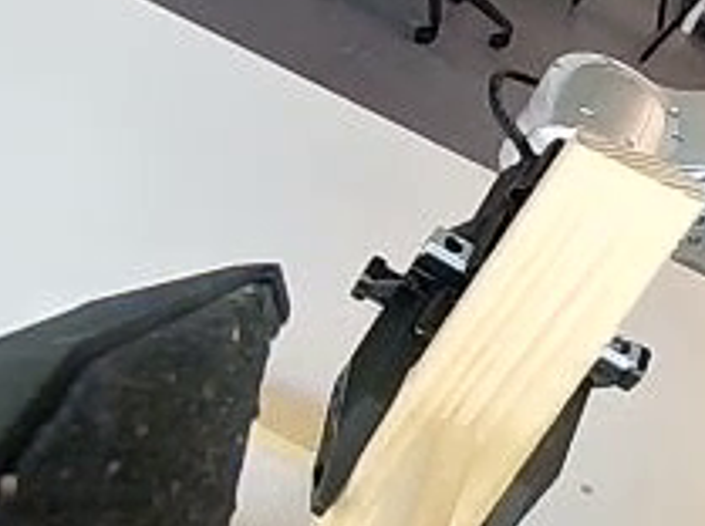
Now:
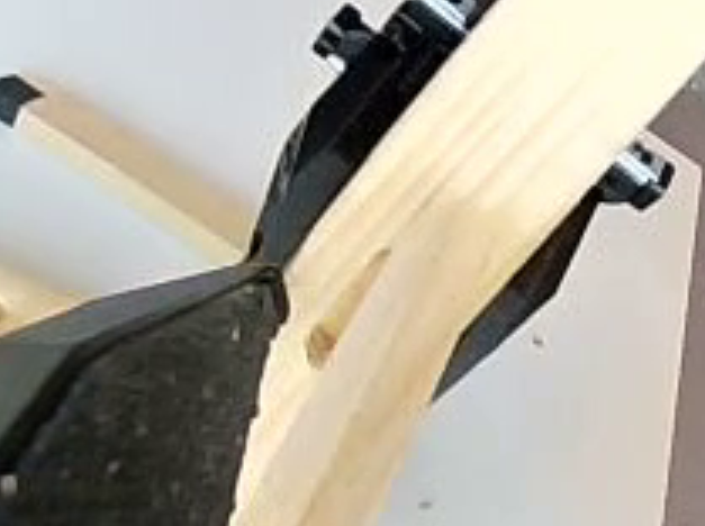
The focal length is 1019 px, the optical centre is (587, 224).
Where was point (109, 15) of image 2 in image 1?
[182, 254]
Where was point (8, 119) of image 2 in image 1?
hidden
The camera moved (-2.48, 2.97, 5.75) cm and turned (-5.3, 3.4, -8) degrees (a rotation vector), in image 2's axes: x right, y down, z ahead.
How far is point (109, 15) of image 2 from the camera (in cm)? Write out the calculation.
Match in image 1: (182, 254)
Lens distortion: small
Corrected for the turn = (182, 254) rotated by (5.3, -3.4, 8) degrees = (115, 97)
Parallax in y = 97 - 15 = 82 px
Pixels from centre = 97 - 224 = -127 px
Depth = (focal length * move down - pixels from centre * move ahead) / parallax = (1019 * 2.97 - (-127) * 5.75) / 82 = (3026.43 - (-730.25)) / 82 = 3756.68 / 82 = 45.8 cm
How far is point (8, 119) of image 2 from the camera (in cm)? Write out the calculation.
Match in image 1: hidden, so can't triangulate
Depth ≈ 37.1 cm
